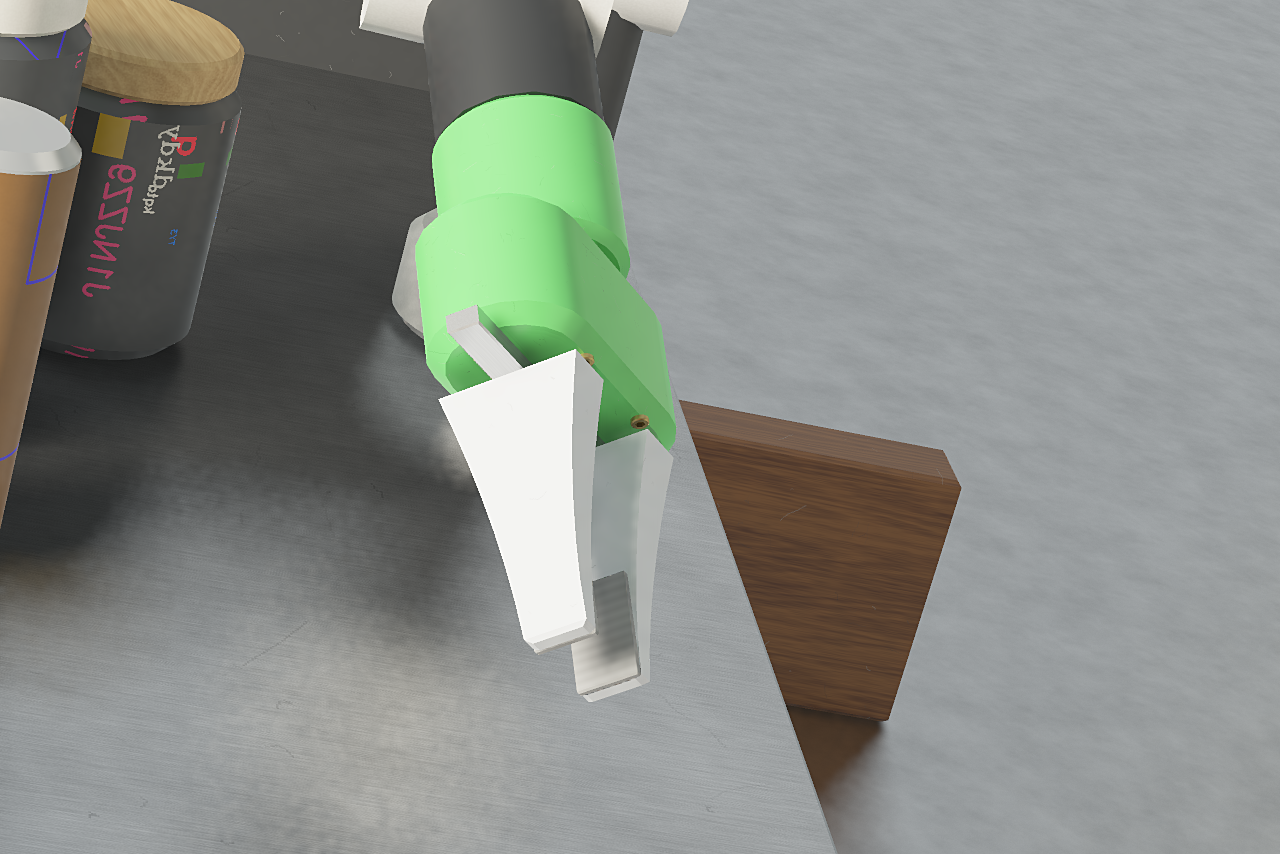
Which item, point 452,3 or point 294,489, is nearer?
point 452,3

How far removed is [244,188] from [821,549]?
1.726m

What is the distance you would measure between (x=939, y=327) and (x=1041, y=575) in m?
0.610

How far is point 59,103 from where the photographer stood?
122.8cm

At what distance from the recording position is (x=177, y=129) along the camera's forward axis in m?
1.324

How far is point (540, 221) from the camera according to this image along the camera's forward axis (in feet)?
3.419

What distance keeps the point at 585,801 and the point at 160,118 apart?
0.302 m

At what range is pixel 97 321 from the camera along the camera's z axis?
1.344 metres

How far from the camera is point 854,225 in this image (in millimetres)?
4493

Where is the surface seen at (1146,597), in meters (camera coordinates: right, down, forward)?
(0.465, 0.156, 3.709)

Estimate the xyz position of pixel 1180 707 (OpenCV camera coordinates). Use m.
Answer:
(0.467, 0.243, 3.498)

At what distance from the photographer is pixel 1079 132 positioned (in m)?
5.071

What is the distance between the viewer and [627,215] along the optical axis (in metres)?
4.323

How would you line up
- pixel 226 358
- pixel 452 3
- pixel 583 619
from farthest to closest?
pixel 226 358 → pixel 452 3 → pixel 583 619

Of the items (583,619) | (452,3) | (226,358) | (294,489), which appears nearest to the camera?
(583,619)

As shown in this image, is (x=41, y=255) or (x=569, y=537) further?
(x=41, y=255)

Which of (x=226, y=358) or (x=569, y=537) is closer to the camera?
(x=569, y=537)

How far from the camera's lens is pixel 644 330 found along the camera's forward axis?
1.081m

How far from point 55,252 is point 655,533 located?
0.209m

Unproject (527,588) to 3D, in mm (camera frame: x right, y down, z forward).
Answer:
(-28, 40, 1010)

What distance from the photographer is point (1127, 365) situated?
429.5cm

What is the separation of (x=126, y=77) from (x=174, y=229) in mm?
57

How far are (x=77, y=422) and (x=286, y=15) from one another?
1.406ft
